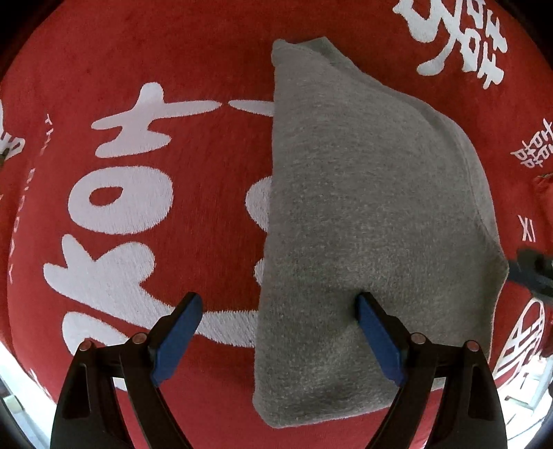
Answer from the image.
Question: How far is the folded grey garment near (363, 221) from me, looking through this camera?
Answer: 121 millimeters

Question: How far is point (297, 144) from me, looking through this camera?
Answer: 130 millimeters

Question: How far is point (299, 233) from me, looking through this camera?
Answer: 117 millimeters

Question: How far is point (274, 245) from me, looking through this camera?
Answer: 120 millimeters

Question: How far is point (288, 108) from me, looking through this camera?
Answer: 138 millimeters

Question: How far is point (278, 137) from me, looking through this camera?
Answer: 136 millimeters

